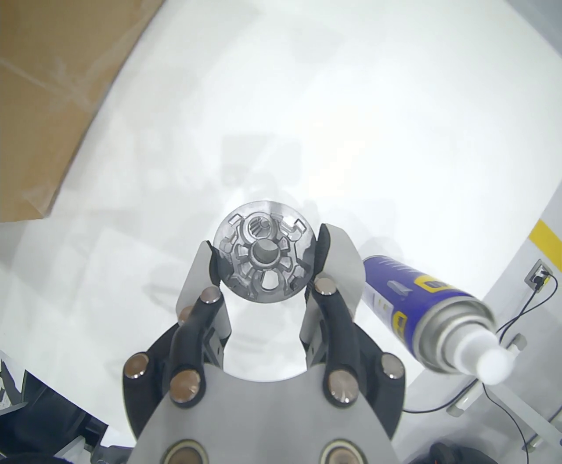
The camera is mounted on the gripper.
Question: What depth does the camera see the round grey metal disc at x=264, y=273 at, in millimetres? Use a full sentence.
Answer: The round grey metal disc at x=264, y=273 has a depth from the camera of 113 millimetres.

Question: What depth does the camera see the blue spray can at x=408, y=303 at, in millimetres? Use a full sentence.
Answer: The blue spray can at x=408, y=303 has a depth from the camera of 117 millimetres.

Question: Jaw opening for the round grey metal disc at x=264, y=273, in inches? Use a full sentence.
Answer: The real-world width of the round grey metal disc at x=264, y=273 is close to 2.1 inches.

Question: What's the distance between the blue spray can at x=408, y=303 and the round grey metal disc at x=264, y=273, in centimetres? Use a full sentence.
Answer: Between the blue spray can at x=408, y=303 and the round grey metal disc at x=264, y=273, the distance is 8.3 centimetres.

